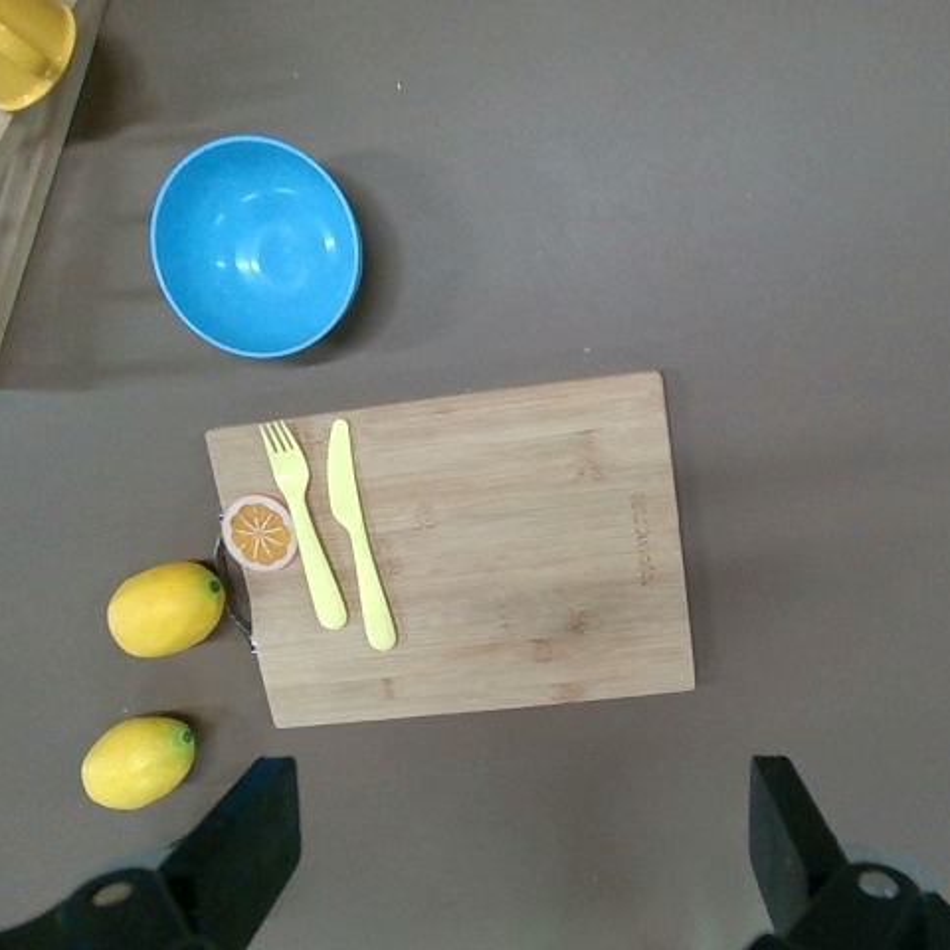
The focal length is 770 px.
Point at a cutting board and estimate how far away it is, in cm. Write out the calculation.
Location: (521, 505)
Edges: (247, 575), (678, 530)
Span in the image = sqrt((678 - 247)**2 + (575 - 530)**2) = 433 px
Actual span ~ 32.2 cm
Distance = focal length * actual span / span in the image = 770 * 32.2 / 433 = 57.3 cm
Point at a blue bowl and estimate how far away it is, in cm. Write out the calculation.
Location: (254, 228)
Edges: (170, 303), (339, 190)
Span in the image = sqrt((339 - 170)**2 + (303 - 190)**2) = 203 px
Actual span ~ 13.4 cm
Distance = focal length * actual span / span in the image = 770 * 13.4 / 203 = 50.8 cm
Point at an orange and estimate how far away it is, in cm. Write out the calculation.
Location: (258, 529)
Edges: (259, 495), (259, 570)
Span in the image = 570 - 495 = 75 px
Actual span ~ 5.7 cm
Distance = focal length * actual span / span in the image = 770 * 5.7 / 75 = 58.5 cm
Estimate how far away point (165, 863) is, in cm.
11.4
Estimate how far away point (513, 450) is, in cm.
54.5
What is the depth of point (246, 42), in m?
0.506
